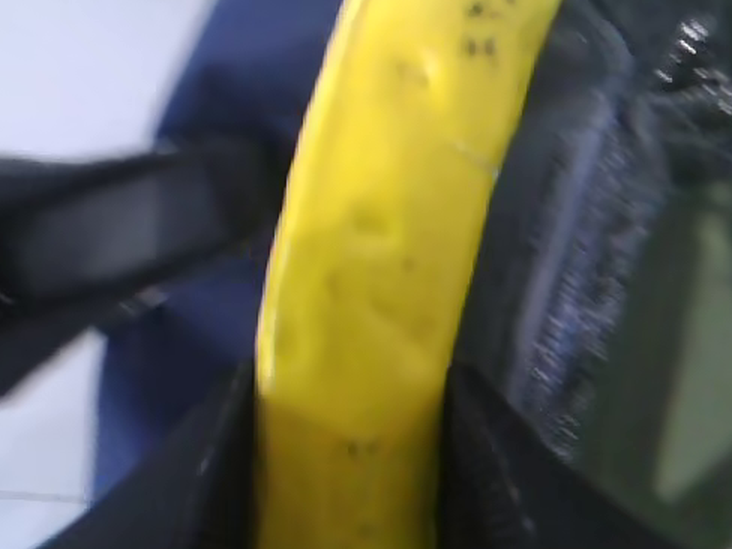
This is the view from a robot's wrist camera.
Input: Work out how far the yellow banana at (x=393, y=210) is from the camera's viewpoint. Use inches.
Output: 4.1 in
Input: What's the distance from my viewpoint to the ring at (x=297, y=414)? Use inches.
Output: I don't see a ring.
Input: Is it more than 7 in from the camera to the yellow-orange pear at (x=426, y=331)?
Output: There isn't a yellow-orange pear in this view.
